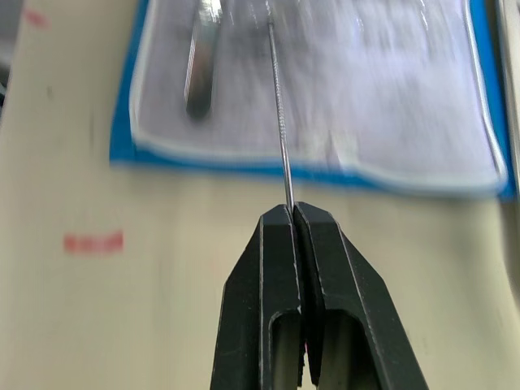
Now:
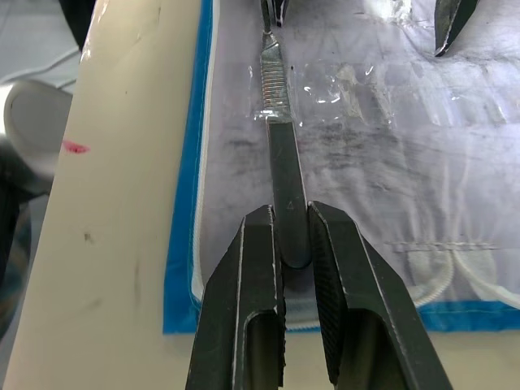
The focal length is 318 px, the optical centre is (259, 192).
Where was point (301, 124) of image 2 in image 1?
[233, 25]
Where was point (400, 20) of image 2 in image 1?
out of view
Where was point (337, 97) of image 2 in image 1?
[266, 4]
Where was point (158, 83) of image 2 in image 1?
out of view
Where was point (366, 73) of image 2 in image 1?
out of view
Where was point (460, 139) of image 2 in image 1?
[355, 54]
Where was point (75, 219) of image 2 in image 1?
[40, 82]
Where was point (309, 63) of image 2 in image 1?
out of view
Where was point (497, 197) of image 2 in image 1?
[371, 99]
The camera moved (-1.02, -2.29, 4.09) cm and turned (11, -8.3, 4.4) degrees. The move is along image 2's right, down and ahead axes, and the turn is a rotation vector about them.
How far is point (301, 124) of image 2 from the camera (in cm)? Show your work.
Match in image 1: (233, 25)
Lens distortion: small
With the camera's turn undone = (233, 25) rotated by (-11, 8.3, -4.4) degrees = (270, 98)
Disparity in x = 270 - 301 = -31 px
Pixels from centre = 270 - 259 = 11 px
Depth = (focal length · move right - pixels from centre · move ahead) / disparity = (318 · (-1.02) - 11 · 4.09) / (-31) = (-324.36 - 44.99) / (-31) = -369.35 / (-31) = 11.9 cm
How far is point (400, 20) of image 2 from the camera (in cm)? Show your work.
Match in image 1: out of view, so can't triangulate
Estimated depth ≈ 14.9 cm
